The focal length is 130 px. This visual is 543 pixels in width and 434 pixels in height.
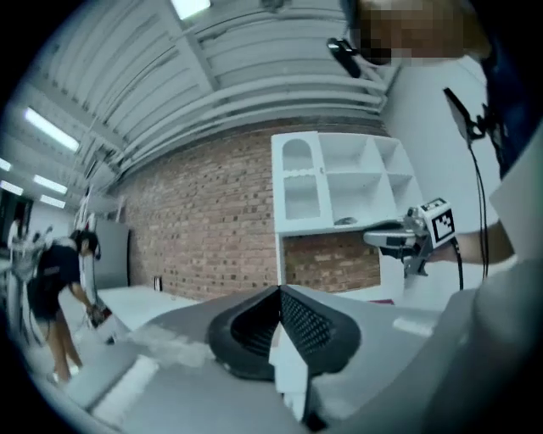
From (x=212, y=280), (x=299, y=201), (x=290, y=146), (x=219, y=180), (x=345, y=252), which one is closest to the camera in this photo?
(x=299, y=201)

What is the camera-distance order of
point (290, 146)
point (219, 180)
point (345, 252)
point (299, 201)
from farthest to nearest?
point (219, 180) → point (345, 252) → point (290, 146) → point (299, 201)

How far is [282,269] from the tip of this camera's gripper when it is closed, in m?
0.667

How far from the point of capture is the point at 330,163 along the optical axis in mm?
922

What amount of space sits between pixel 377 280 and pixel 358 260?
0.235 metres

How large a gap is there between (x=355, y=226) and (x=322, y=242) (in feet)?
1.069

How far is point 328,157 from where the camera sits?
928mm

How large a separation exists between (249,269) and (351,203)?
0.904 metres

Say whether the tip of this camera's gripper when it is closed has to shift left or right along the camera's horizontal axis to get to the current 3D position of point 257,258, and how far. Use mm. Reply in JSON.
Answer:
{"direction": "left", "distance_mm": 134}

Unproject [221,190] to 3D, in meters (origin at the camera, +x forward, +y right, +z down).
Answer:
(1.104, -0.485, -0.269)

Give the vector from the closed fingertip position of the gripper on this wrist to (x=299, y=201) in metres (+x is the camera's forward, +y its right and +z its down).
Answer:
(0.554, 0.129, -0.150)

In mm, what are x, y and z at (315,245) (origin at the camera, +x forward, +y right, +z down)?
(897, 299, 188)

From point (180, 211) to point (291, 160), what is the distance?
3.858ft

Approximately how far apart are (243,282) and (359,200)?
42.37 inches

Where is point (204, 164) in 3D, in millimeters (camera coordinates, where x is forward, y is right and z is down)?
(1210, -751, -599)

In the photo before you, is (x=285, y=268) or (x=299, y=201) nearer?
(x=299, y=201)

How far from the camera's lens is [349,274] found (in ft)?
2.675

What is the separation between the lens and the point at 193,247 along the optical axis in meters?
1.038

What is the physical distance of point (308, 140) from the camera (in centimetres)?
71.5

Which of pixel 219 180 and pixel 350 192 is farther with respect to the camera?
pixel 219 180

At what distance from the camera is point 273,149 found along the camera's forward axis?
737mm

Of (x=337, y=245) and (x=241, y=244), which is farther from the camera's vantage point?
(x=241, y=244)

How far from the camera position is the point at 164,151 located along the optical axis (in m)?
1.420

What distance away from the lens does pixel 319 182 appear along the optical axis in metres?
0.654

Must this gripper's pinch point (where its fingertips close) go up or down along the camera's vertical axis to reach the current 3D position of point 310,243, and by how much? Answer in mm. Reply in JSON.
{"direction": "down", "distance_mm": 123}

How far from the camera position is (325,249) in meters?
0.880

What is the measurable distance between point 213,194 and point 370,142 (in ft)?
4.379
